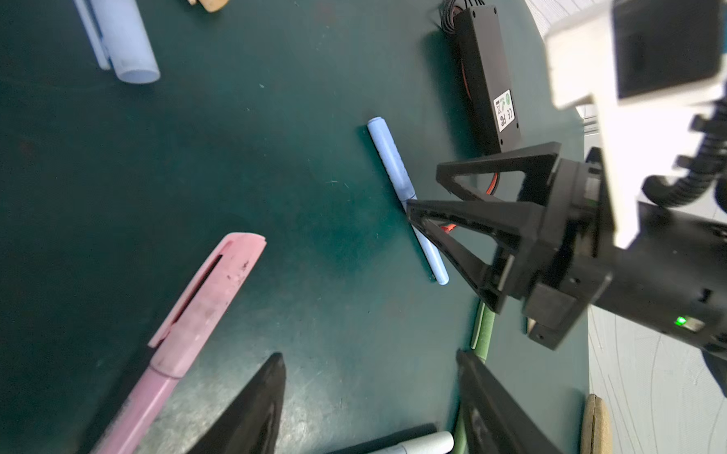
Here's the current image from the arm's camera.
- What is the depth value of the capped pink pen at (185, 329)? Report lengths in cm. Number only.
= 11.0
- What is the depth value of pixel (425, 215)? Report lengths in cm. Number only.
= 17.7
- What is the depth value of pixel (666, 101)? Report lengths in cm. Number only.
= 9.0
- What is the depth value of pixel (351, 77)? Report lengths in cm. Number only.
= 18.0
